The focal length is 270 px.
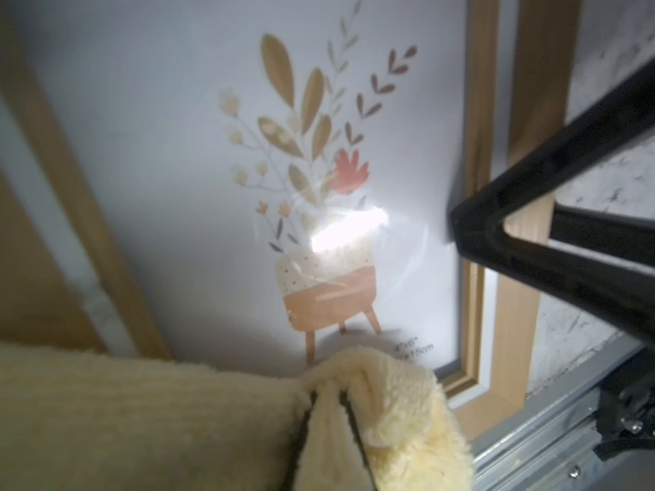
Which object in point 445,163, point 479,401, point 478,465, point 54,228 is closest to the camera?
point 54,228

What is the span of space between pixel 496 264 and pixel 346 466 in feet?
0.22

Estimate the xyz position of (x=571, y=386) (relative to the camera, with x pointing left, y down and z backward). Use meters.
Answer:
(-0.145, 0.079, -0.167)

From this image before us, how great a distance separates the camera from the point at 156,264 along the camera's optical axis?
6.8cm

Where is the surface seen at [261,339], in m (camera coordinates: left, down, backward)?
(0.021, 0.028, -0.085)

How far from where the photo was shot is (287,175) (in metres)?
0.07

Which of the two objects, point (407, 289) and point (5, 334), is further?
point (407, 289)

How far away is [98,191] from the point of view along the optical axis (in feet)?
0.19

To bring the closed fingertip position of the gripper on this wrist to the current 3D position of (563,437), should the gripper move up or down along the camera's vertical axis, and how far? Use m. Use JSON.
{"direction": "down", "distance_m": 0.069}

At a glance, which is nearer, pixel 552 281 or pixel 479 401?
pixel 552 281

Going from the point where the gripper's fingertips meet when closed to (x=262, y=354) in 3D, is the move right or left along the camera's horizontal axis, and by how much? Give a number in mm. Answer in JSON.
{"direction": "left", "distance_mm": 19}

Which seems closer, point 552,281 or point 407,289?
point 552,281

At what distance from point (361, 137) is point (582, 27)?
0.08 m

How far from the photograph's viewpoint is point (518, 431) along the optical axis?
161mm

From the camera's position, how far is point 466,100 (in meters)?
0.08

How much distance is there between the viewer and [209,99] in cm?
6.0

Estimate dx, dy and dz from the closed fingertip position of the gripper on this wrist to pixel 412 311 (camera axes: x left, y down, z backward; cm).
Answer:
(-3.4, -2.9, -0.8)

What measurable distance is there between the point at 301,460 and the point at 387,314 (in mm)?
50

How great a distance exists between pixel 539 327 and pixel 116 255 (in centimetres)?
17.2

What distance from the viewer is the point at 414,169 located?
8.4 centimetres

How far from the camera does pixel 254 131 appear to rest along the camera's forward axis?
2.59 inches

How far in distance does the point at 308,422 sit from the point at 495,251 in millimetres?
73

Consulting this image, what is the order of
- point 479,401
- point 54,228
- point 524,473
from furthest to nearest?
point 524,473 > point 479,401 > point 54,228

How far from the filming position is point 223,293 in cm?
7.6

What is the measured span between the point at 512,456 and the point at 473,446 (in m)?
0.04

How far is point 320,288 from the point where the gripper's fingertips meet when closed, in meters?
0.04

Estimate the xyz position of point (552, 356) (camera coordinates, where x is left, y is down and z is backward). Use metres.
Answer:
(-0.119, 0.055, -0.149)
